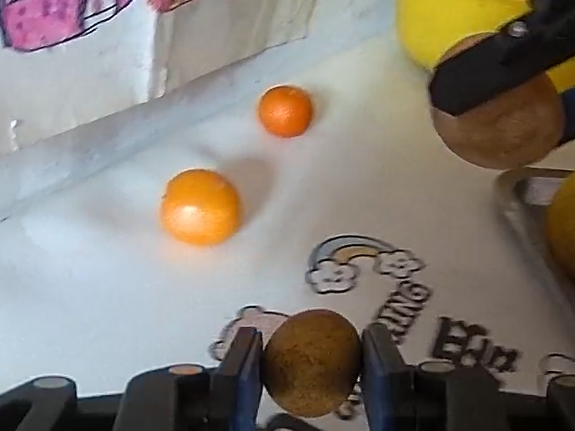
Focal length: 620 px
Question: After turning the printed photo 180 degrees, which side of the small brown fruit near (311, 358) is the orange citrus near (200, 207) on, right or left?
a: left
b: right
Answer: b

Question: Sweeping a vertical line from the image's left edge toward its right, would it reach the small brown fruit near (311, 358) before the orange citrus?
a: no
b: yes
Answer: a

Question: Assuming the small brown fruit near (311, 358) and the orange citrus were identical in real size, which would cover more pixels, the small brown fruit near (311, 358) or the orange citrus?
a: the orange citrus
b: the small brown fruit
Answer: b

Question: If a gradient fades the image to black at its top edge, which of the orange citrus or the small brown fruit near (311, 358) would be dimmed more?
a: the small brown fruit
b: the orange citrus
Answer: b

